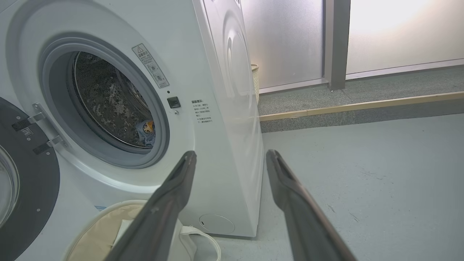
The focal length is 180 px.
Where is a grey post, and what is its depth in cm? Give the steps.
Location: (335, 44)
Endpoints: (323, 45), (347, 45)
Size in pixels = 347 - 323 = 24 px
Physical size ≈ 13.3 cm
Depth = focal length · physical size / size in pixels = 180 · 13.3 / 24 = 99.8 cm
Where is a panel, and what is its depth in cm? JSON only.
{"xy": [402, 33], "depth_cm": 96.8}
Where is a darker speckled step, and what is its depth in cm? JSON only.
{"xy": [362, 90], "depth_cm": 102.7}
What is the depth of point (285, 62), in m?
1.182
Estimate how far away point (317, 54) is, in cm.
112.1
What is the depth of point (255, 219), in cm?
56.5
